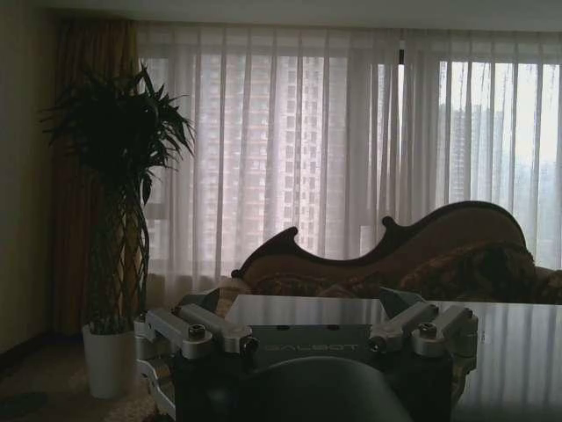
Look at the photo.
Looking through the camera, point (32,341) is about 2.29 metres away.
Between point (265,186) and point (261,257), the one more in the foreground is point (261,257).
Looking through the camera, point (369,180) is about 2.56 metres away.
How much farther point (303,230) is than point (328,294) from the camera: 0.85 metres.
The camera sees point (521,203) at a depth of 2.57 metres.
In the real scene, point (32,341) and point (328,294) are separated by 2.04 metres, point to point.
